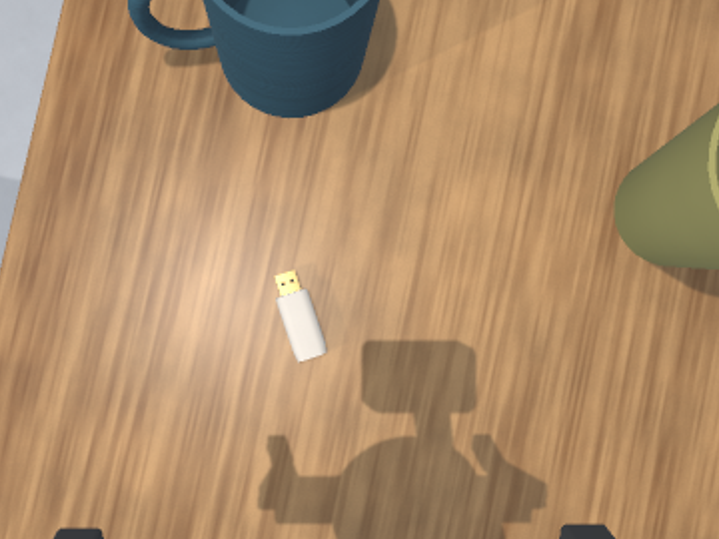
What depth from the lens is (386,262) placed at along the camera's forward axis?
0.361m

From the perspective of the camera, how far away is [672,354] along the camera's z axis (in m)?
0.373

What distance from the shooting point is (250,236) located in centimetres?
35.3

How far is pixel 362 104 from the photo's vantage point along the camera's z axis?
36.7cm

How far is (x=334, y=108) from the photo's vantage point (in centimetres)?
36.5

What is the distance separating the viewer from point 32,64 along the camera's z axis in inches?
37.30

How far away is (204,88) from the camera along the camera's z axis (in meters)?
0.358

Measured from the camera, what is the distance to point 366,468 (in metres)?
0.349
